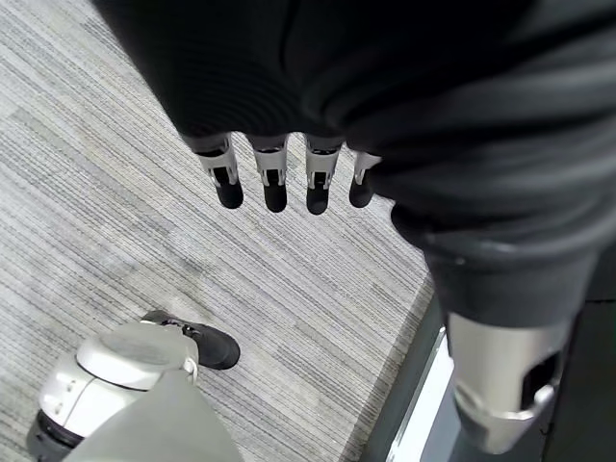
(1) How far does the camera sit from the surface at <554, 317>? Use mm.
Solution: Roughly 62 mm from the viewpoint.
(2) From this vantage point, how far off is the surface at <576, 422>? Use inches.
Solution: The surface at <576, 422> sits about 23.2 in away.
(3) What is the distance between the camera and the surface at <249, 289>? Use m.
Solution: Estimated at 0.607 m.
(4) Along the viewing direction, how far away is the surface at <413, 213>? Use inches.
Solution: The surface at <413, 213> sits about 2.5 in away.
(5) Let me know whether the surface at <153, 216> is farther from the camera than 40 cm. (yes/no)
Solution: Yes
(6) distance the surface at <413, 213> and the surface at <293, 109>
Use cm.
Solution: My estimate is 4.0 cm.
